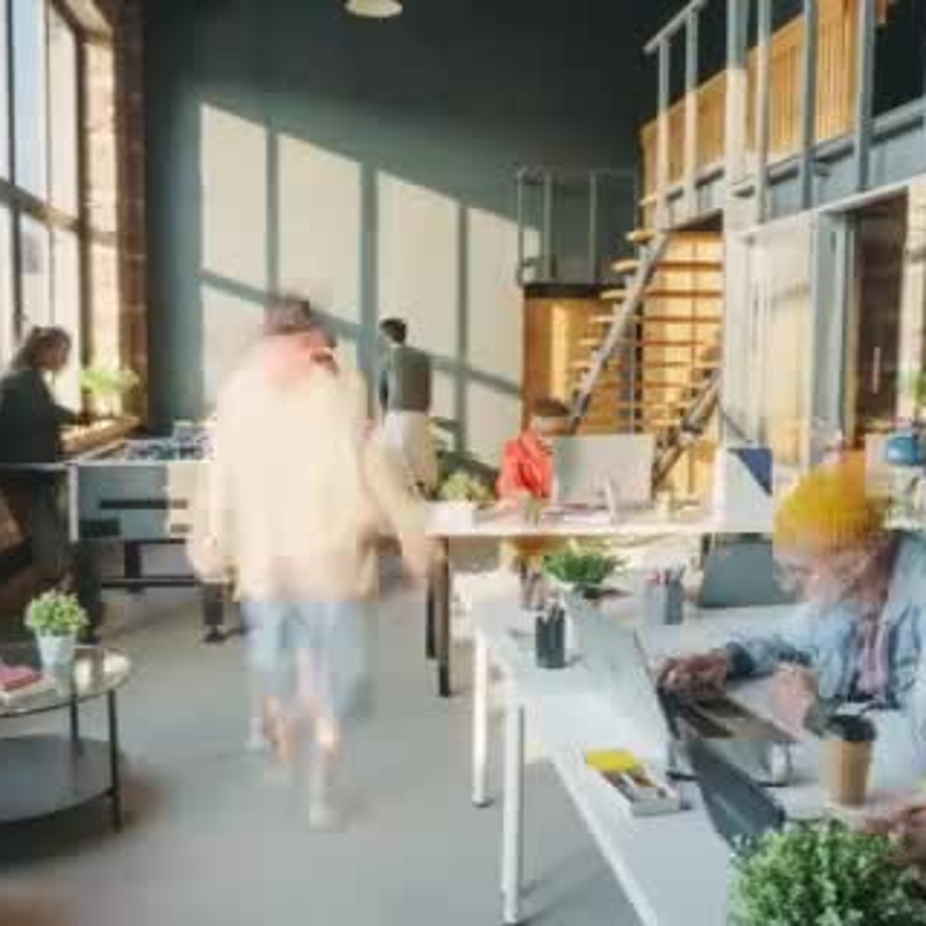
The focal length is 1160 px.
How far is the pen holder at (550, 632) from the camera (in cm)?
291.2
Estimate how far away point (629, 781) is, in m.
2.062
